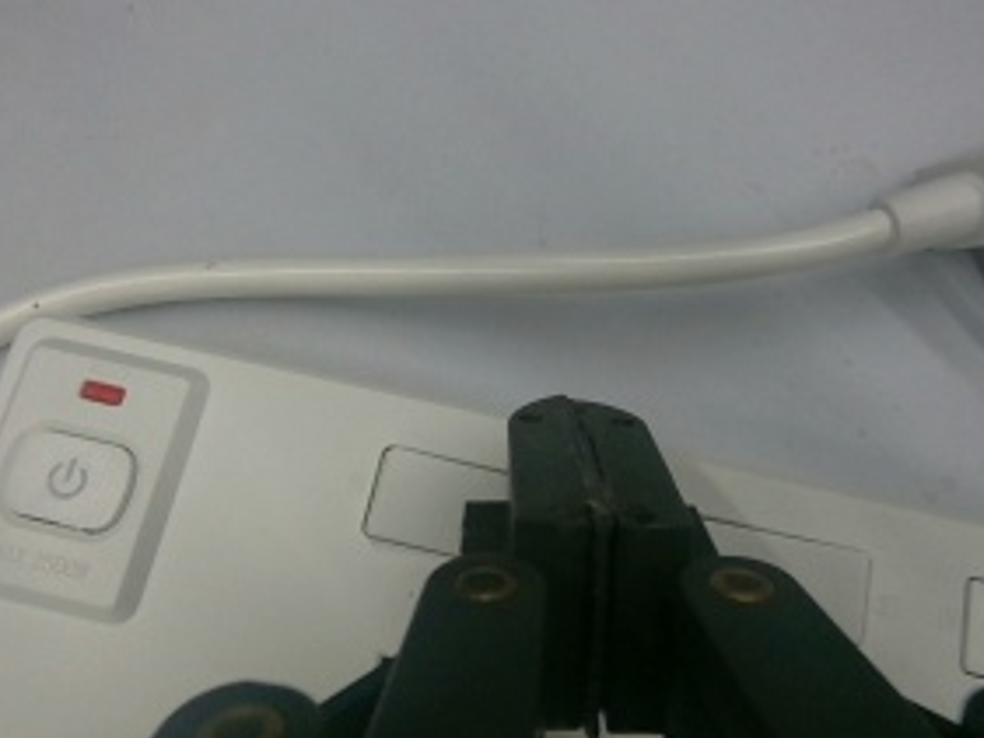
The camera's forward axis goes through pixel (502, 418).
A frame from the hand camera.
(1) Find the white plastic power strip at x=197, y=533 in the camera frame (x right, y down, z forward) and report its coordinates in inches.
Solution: (-1.8, 0.7, 4.4)
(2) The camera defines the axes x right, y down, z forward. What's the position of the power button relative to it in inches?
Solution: (-2.5, 0.3, 4.4)
